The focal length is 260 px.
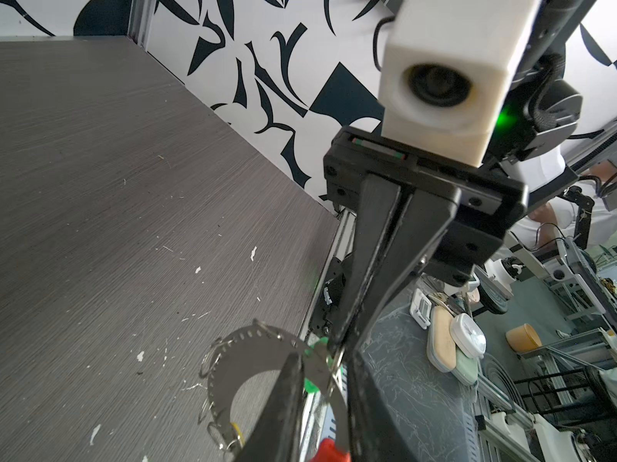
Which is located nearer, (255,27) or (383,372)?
(383,372)

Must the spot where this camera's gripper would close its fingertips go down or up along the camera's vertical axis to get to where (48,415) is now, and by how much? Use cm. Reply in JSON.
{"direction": "down", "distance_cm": 12.7}

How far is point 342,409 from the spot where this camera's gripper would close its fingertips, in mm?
156

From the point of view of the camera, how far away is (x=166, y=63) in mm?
747

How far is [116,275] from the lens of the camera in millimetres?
382

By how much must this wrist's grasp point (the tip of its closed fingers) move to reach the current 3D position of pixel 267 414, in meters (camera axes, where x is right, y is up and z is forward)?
(-0.015, 0.004, -0.029)

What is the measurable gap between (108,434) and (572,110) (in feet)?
1.713

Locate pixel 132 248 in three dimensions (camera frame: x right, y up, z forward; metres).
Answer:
(-0.266, -0.024, 0.412)

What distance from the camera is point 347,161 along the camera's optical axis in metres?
0.133

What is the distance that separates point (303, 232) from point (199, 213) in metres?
0.245

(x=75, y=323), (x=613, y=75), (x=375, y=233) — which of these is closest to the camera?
(x=375, y=233)

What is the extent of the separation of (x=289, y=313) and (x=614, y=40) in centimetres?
77.3

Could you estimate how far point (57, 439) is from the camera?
282 millimetres

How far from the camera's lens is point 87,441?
291 mm

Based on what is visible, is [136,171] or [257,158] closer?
[136,171]

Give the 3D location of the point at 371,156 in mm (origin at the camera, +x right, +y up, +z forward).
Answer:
(34, 37, 132)

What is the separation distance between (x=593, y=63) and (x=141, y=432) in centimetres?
91.8

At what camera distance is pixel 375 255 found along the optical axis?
117 millimetres

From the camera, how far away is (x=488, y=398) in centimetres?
69.3

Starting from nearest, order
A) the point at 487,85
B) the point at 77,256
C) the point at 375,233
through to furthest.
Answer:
the point at 487,85 → the point at 375,233 → the point at 77,256

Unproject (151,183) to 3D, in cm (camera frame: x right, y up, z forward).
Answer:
(-28.5, 8.3, 49.0)

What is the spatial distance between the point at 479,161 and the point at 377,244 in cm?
6.2

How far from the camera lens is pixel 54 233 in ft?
1.209

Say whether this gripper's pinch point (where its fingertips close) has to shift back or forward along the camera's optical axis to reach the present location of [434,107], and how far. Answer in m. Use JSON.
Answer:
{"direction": "back", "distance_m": 0.018}

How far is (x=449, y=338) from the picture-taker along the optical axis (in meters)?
0.667

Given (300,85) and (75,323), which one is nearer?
(75,323)

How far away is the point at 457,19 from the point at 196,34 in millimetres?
825
